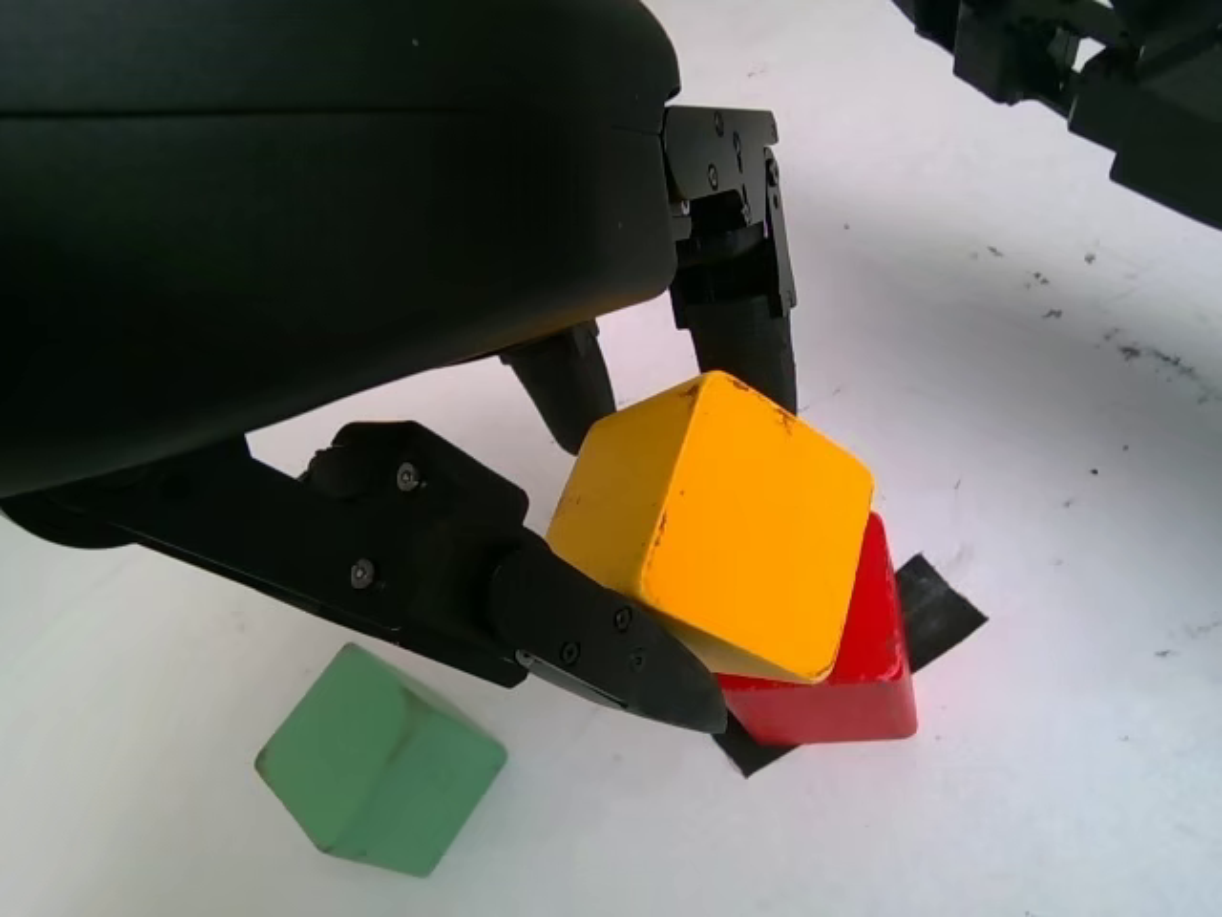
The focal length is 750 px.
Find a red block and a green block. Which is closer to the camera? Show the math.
Red block: at (863, 702), depth ≈ 19.3 cm
Green block: at (379, 768), depth ≈ 21.4 cm
Compare the depths: 19.3 < 21.4
Closer to the camera: red block
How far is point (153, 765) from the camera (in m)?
0.318
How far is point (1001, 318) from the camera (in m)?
0.280
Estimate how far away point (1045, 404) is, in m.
0.256
